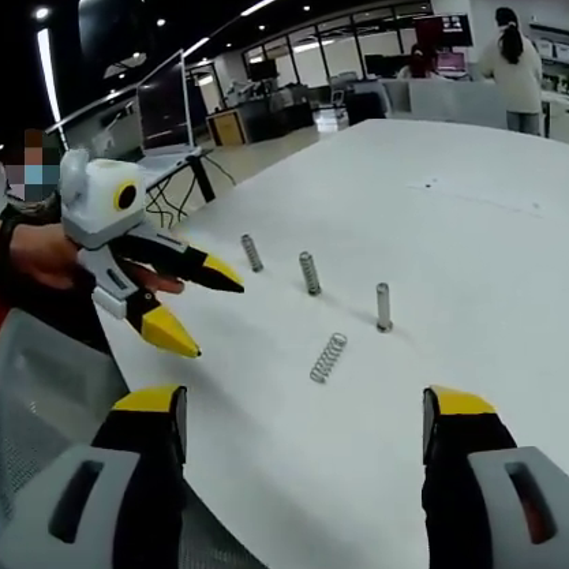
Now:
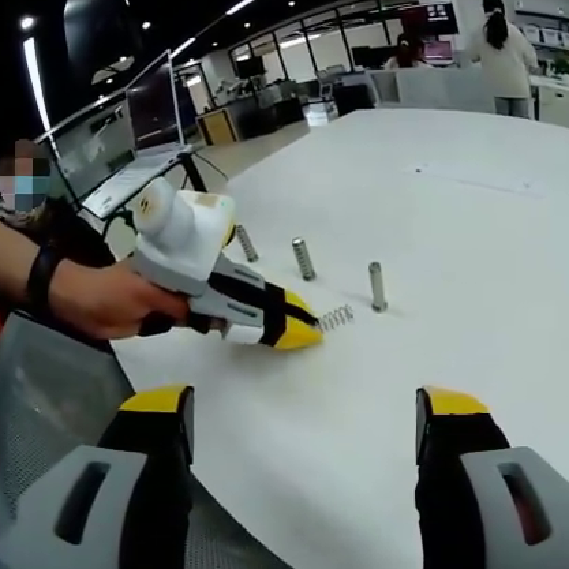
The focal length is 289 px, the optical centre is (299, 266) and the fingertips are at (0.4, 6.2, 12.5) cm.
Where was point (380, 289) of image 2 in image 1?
[386, 310]
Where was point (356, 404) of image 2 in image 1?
[359, 424]
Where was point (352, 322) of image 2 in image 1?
[357, 341]
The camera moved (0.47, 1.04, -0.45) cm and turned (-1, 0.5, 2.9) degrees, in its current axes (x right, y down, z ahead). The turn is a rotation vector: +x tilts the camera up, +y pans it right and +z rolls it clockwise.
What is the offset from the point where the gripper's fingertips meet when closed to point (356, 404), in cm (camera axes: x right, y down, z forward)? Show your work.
Match in image 1: (359, 424)
Lens distortion: too large to triangulate
Estimated depth ~ 22.1 cm
Right of the camera ~ 4.9 cm
Down from the camera ~ 11.7 cm
Offset = (right, down, depth) - fingertips = (4.9, 11.7, 22.1) - (0.4, 6.2, 12.5) = (4.5, 5.5, 9.6) cm
Between the fingers? no
